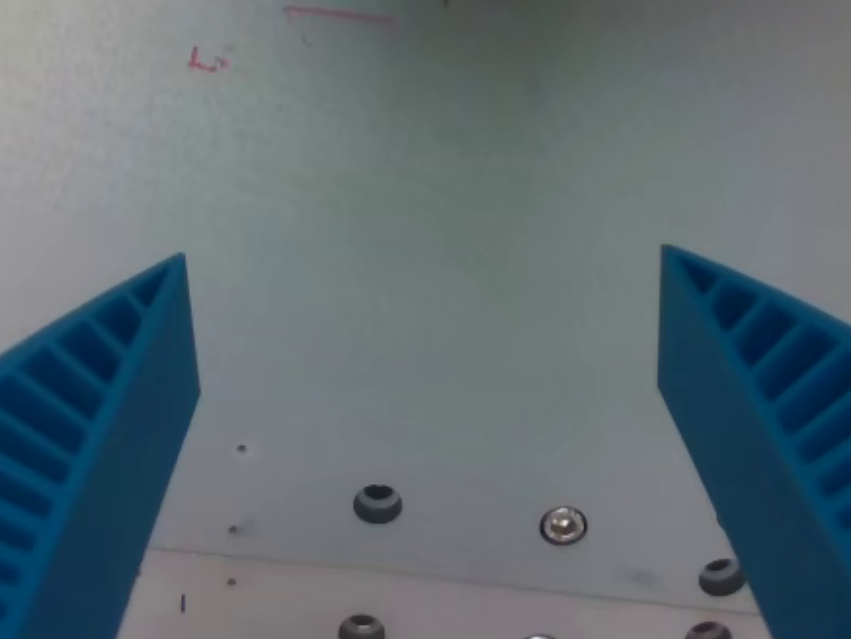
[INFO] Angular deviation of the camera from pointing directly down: 29°
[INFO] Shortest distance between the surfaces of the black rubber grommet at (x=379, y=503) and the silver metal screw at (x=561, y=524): 0.053 m
